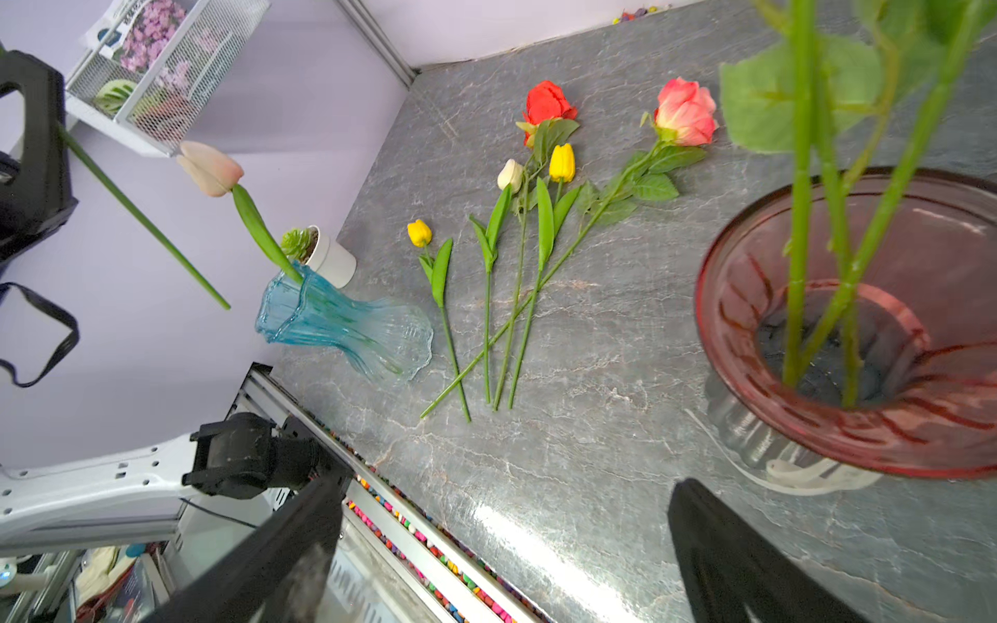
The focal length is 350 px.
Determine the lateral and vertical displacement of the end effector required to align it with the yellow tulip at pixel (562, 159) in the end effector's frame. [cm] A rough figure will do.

8 cm right and 4 cm up should do it.

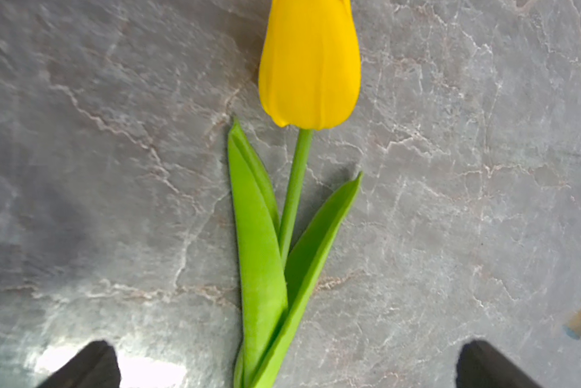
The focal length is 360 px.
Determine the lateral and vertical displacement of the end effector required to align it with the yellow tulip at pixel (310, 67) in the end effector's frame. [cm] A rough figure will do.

1 cm right and 6 cm up should do it.

